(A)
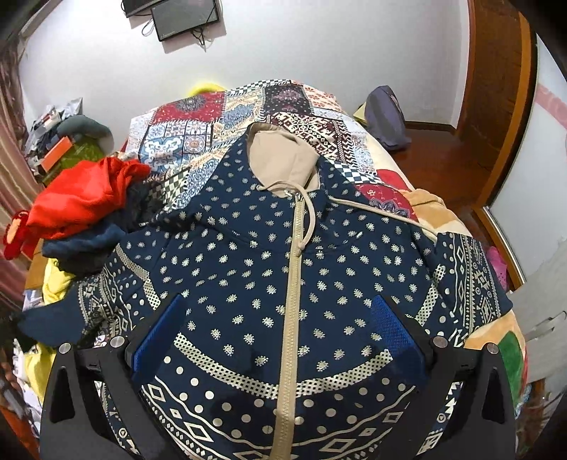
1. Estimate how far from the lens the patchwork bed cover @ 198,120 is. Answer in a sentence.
Along the camera's viewing axis, the patchwork bed cover @ 198,120 is 59.9 cm out.
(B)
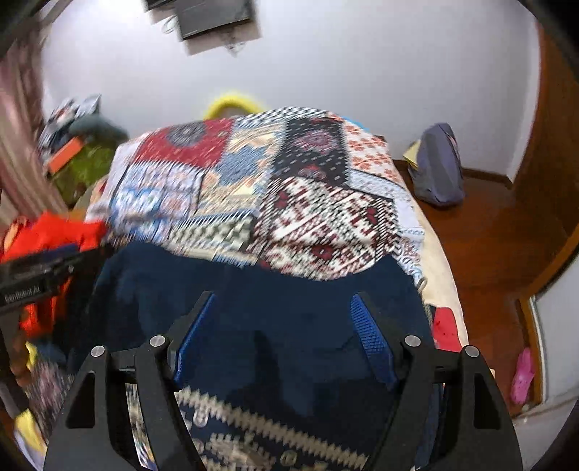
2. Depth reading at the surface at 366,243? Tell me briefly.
The scene depth at the surface at 366,243 is 33.4 cm.
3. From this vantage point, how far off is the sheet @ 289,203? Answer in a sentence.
The camera's distance to the sheet @ 289,203 comes out to 35.7 cm.
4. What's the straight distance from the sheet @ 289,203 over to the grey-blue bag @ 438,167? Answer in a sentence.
The vector from the sheet @ 289,203 to the grey-blue bag @ 438,167 has a length of 106.4 cm.
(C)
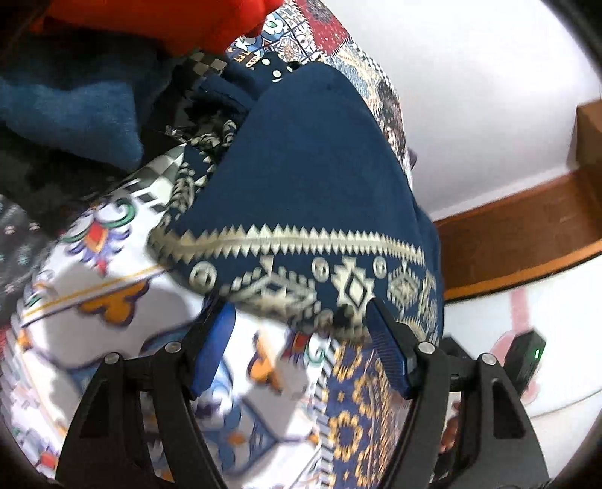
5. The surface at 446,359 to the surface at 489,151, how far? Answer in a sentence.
Measured point to point, the surface at 446,359 and the surface at 489,151 are 192.4 cm apart.
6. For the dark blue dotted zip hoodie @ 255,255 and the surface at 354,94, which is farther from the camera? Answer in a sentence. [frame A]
Of the dark blue dotted zip hoodie @ 255,255 and the surface at 354,94, the camera is farther from the surface at 354,94.
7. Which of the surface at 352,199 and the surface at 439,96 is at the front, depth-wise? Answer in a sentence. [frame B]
Between the surface at 352,199 and the surface at 439,96, the one more in the foreground is the surface at 352,199.
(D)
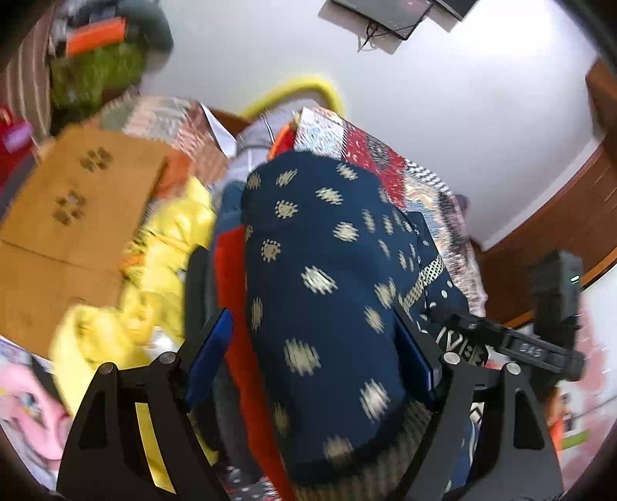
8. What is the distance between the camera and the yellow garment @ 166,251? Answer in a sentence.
The picture puts the yellow garment @ 166,251 at a depth of 28.8 cm.
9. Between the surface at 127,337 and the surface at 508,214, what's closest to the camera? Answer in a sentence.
Looking at the surface at 127,337 and the surface at 508,214, the camera sits closer to the surface at 127,337.
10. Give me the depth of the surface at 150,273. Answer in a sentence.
The camera sees the surface at 150,273 at a depth of 25.1 cm.
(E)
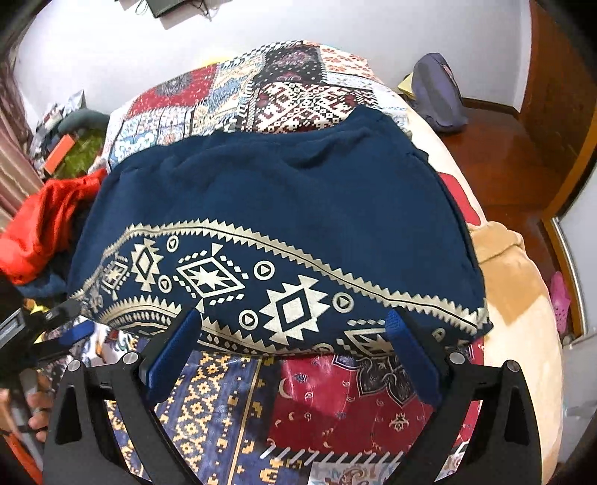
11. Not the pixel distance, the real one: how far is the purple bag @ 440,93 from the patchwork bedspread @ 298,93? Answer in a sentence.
The actual distance between the purple bag @ 440,93 and the patchwork bedspread @ 298,93 is close to 102.8 cm.
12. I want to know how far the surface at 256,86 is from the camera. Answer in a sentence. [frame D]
The distance from the camera to the surface at 256,86 is 100.2 cm.
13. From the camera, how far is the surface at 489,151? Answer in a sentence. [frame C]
Measured from the camera, the surface at 489,151 is 119.5 cm away.
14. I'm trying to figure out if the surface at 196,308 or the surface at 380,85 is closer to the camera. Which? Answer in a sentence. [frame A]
Depth-wise, of the surface at 196,308 and the surface at 380,85, the nearer is the surface at 196,308.
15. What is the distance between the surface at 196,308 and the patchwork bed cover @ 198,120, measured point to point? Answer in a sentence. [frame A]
A string stretched from the surface at 196,308 to the patchwork bed cover @ 198,120 would measure 60.6 cm.
